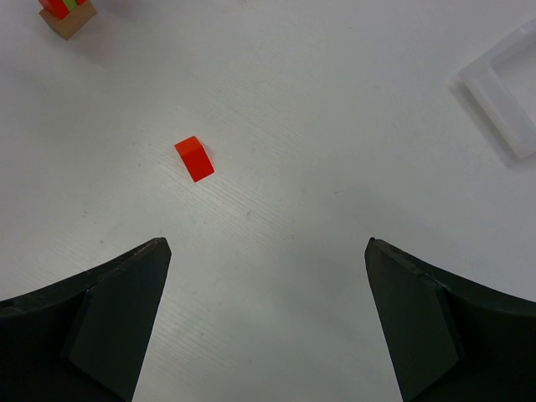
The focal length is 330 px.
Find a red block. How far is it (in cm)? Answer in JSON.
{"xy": [190, 150], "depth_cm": 33.8}
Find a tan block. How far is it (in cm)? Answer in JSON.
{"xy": [65, 27], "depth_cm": 36.3}
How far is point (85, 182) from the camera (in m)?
0.345
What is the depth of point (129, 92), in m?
0.368
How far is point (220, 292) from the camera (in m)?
0.333
